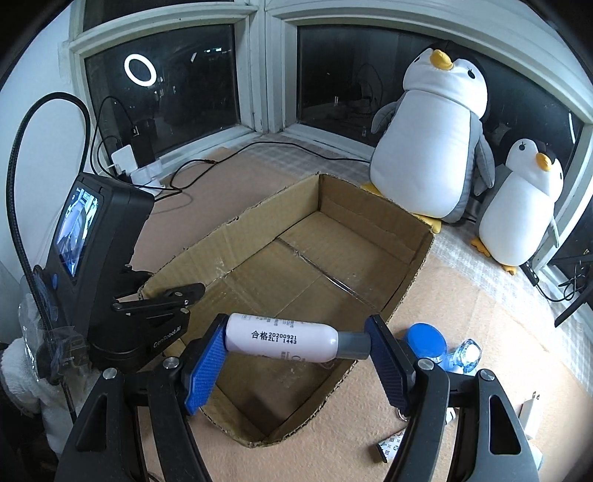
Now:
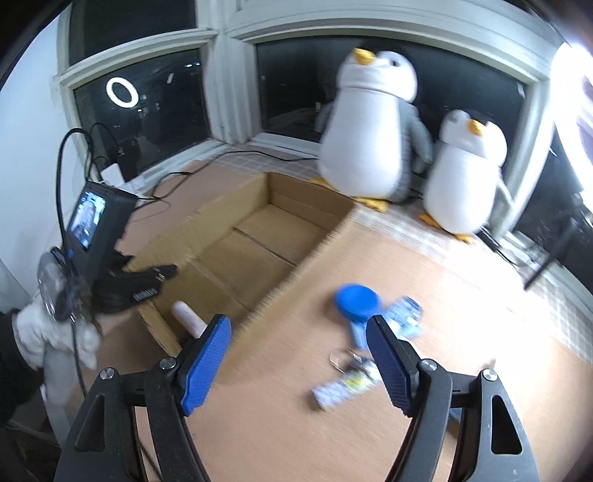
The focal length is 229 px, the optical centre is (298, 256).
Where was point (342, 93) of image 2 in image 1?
[409, 95]
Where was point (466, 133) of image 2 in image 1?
[533, 165]
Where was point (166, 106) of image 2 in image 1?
[192, 85]
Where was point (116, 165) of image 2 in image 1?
[129, 147]
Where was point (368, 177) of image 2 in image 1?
[428, 193]
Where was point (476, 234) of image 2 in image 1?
[520, 265]
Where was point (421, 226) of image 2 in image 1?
[473, 252]
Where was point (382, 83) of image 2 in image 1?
[457, 93]
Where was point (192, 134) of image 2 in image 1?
[217, 118]
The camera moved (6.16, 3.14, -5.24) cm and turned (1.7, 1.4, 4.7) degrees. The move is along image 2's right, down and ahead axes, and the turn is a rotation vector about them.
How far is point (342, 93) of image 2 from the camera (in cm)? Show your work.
Same point in image 1: (409, 95)
Lens distortion: too large to triangulate
Estimated depth ~ 30.4 cm
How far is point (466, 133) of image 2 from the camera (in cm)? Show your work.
Same point in image 1: (533, 165)
Lens distortion: too large to triangulate
Estimated depth ~ 22.3 cm
